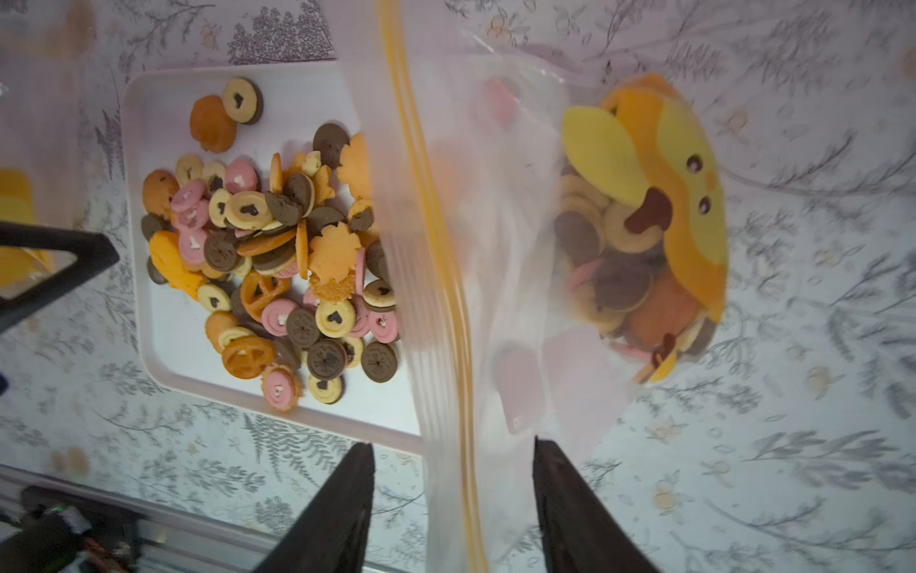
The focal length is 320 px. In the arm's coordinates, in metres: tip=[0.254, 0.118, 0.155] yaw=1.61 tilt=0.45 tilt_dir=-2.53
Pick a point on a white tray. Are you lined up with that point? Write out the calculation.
White tray: at (307, 96)
Spot straight below the gripper: (504, 335)
Error right in the image ≈ -0.157 m
Error up in the image ≈ 0.168 m
Image right, in the arm's axes = (cos(yaw), sin(yaw)) = (cos(1.61), sin(1.61)) = (-0.039, 0.999)
Image up, in the arm's axes = (-sin(yaw), cos(yaw)) = (-0.999, -0.039)
Move = error right × image right + error up × image up = -0.157 × (-0.039, 0.999) + 0.168 × (-0.999, -0.039) = (-0.162, -0.163) m
New position = tip + move = (0.254, 0.118) + (-0.162, -0.163) = (0.092, -0.045) m
Distance to move = √((-0.162)² + (-0.163)²) = 0.230 m
Lined up (within 0.02 m)? 0.230 ≥ 0.02, so no
